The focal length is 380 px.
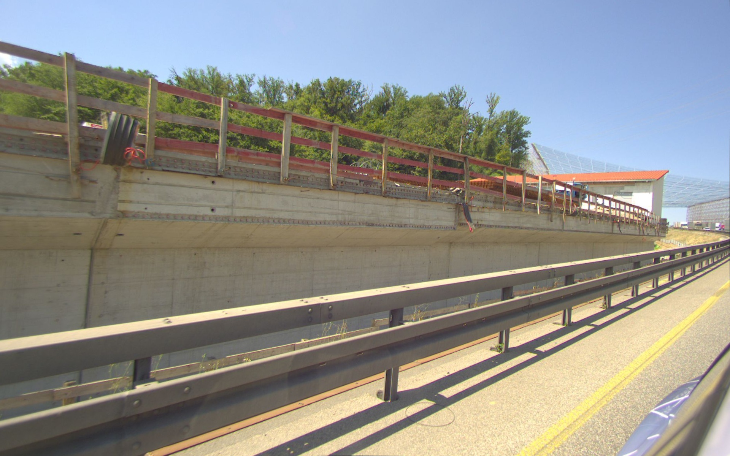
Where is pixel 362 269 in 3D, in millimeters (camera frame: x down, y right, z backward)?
(1305, 65, -11256)

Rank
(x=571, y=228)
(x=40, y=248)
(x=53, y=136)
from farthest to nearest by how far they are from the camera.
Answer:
1. (x=571, y=228)
2. (x=40, y=248)
3. (x=53, y=136)

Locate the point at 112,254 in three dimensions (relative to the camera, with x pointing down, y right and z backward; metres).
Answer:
(0.55, -4.60, -7.02)

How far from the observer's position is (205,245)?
26.6 ft

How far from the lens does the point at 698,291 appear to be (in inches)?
355

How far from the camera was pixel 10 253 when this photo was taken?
6.09 meters

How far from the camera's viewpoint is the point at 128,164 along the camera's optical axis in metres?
6.12

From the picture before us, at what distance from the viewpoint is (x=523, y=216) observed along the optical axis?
16271mm

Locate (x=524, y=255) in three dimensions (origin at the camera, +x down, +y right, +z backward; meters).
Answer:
(1.54, 8.26, -18.99)

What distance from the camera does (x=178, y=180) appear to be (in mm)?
6818

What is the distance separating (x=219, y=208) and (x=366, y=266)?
5210mm

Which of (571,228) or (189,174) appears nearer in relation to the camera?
(189,174)

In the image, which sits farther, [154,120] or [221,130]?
[221,130]

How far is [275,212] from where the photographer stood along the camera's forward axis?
8.14 metres

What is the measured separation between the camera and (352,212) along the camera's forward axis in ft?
31.7

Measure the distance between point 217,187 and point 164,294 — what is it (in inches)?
94.2

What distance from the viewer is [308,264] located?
9.96 meters

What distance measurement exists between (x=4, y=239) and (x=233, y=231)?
11.6 feet

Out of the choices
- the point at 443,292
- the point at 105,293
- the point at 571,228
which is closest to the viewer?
the point at 105,293

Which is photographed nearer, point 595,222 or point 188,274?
point 188,274

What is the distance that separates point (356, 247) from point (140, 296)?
5638 millimetres

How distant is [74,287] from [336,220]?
5292 millimetres

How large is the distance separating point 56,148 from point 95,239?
165 centimetres
